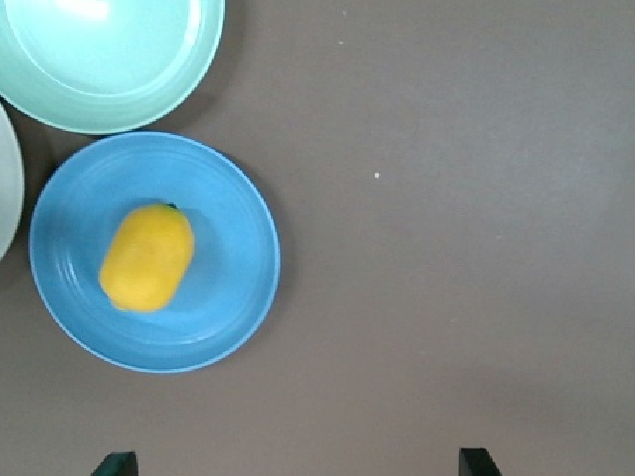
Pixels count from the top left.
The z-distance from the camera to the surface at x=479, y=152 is 44cm.
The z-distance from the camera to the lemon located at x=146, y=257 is 39cm.
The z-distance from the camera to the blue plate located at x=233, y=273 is 45cm.
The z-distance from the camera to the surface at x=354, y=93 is 44cm.
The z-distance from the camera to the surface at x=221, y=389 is 49cm.
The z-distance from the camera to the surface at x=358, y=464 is 50cm.
